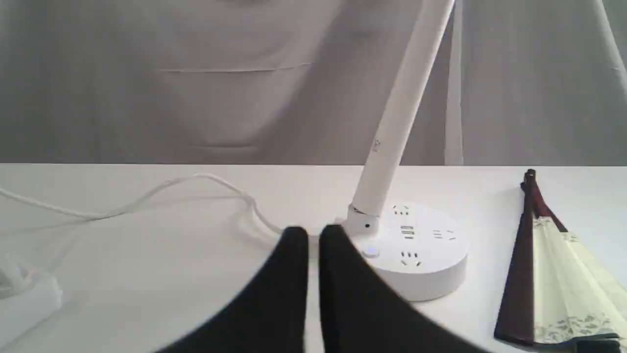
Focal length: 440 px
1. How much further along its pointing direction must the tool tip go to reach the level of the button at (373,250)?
27.5 cm.
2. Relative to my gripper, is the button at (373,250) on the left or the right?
Right.
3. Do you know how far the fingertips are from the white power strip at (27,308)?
37.0 cm.
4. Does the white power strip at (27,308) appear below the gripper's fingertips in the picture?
Yes.
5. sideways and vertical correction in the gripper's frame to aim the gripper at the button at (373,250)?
Right: 6.6 cm and down: 17.5 cm.
